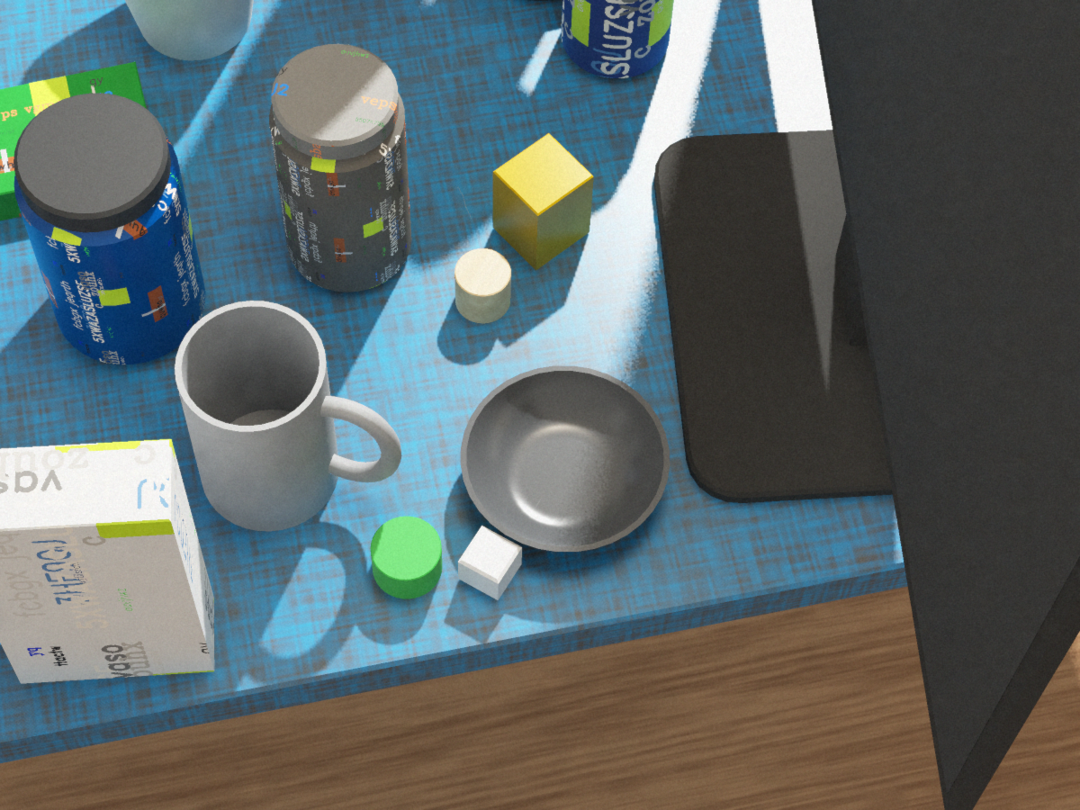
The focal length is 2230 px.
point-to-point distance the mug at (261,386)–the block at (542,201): 17.1 centimetres
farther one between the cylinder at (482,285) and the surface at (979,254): the cylinder at (482,285)
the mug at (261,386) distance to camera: 111.1 centimetres
